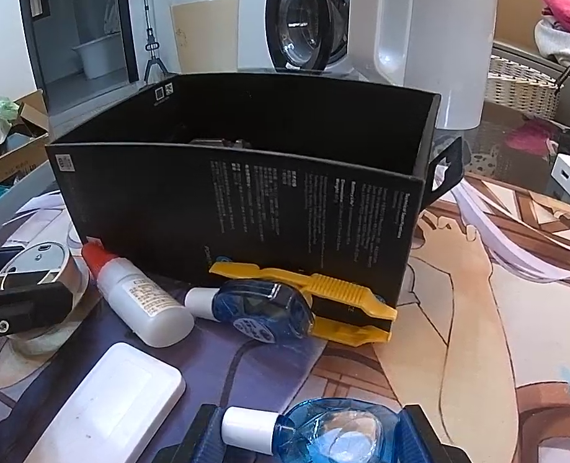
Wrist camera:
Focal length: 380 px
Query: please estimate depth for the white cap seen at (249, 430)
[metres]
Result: 0.101 metres
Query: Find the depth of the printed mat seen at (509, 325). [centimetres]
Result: 15.0 centimetres
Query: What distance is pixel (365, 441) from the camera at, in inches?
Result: 3.7 inches
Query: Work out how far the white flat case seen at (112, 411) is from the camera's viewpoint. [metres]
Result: 0.118 metres
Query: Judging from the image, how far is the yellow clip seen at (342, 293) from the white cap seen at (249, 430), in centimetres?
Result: 5.8 centimetres
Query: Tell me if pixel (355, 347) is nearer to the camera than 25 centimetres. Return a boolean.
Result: true
